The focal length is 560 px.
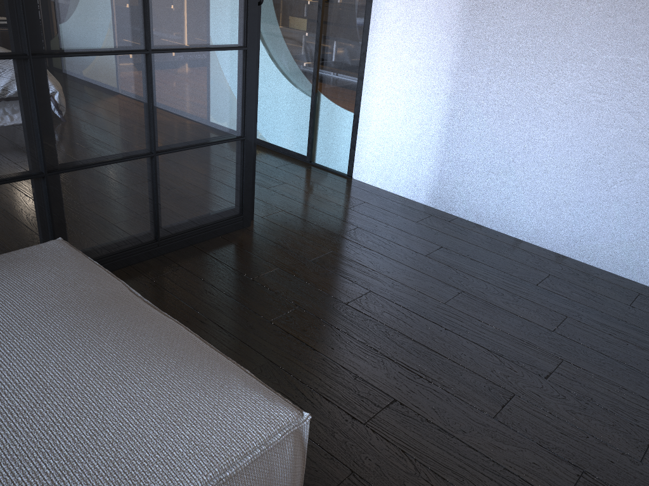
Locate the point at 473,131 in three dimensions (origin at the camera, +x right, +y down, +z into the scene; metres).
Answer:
(0.75, -0.58, 2.84)

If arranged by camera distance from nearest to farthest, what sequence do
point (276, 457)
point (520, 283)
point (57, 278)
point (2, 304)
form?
point (276, 457), point (2, 304), point (57, 278), point (520, 283)

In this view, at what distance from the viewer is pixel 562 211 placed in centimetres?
265

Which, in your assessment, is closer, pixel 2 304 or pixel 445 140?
pixel 2 304

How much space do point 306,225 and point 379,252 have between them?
41 cm

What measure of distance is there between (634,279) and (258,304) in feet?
5.55

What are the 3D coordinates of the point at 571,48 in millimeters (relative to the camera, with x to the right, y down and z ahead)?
(1067, -858, 2430)

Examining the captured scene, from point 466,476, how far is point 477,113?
1894 millimetres

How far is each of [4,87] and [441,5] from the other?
79.0 inches

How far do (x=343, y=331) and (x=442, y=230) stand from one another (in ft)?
3.62

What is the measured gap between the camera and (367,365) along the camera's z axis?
181 cm

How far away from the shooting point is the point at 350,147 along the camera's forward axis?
3.41 m

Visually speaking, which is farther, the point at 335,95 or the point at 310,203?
the point at 335,95

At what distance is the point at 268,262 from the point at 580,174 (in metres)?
1.47

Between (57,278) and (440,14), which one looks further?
(440,14)

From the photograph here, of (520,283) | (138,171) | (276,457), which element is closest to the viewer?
(276,457)

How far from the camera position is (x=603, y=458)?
5.03 ft

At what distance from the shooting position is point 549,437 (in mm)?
1586

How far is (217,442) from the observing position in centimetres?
100

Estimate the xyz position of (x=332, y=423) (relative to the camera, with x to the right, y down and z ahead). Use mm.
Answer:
(22, 491, 1563)

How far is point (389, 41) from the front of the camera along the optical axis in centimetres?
302

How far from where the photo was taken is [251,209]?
2729mm

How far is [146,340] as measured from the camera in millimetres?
1212
